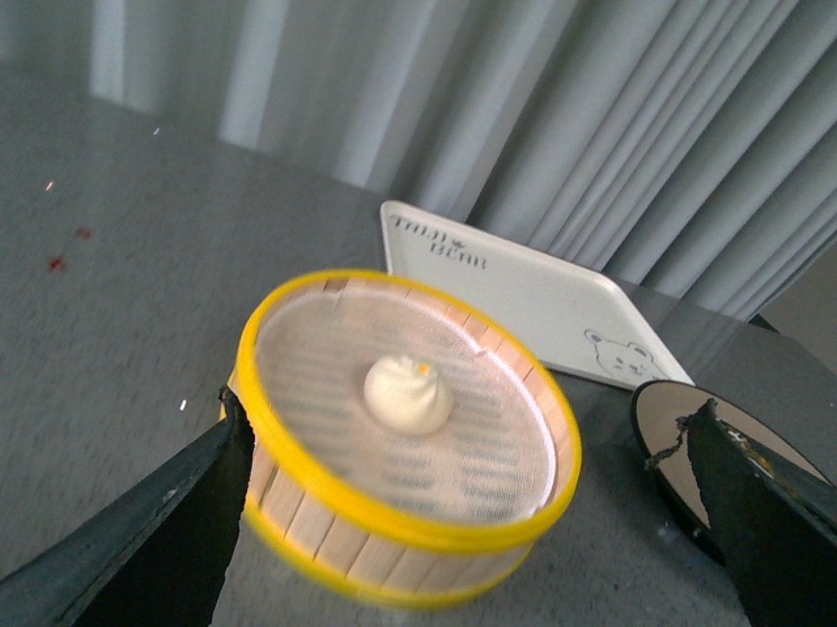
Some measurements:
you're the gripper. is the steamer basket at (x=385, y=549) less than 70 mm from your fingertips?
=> Nope.
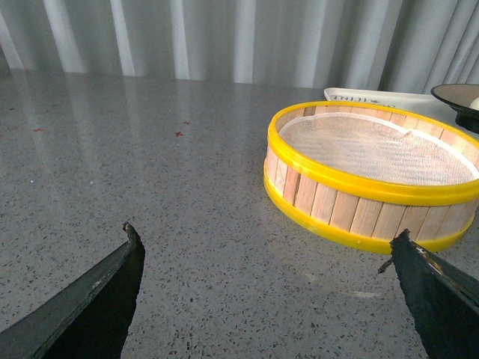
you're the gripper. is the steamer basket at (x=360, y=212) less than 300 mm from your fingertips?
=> Yep.
